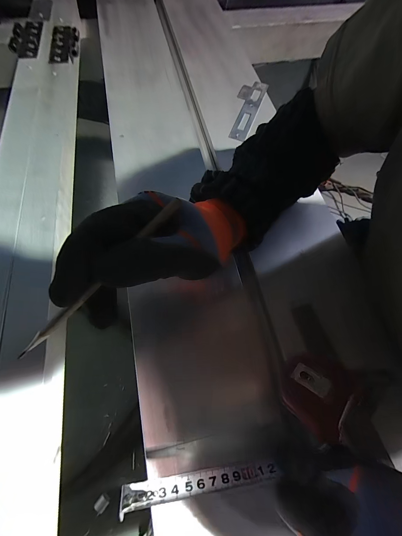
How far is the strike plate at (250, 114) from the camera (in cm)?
49.3
